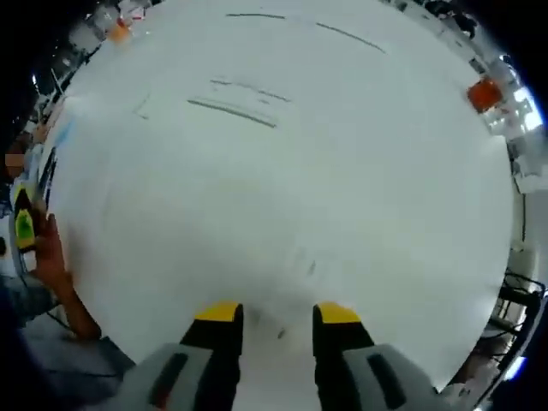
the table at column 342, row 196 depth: 13.1 centimeters.
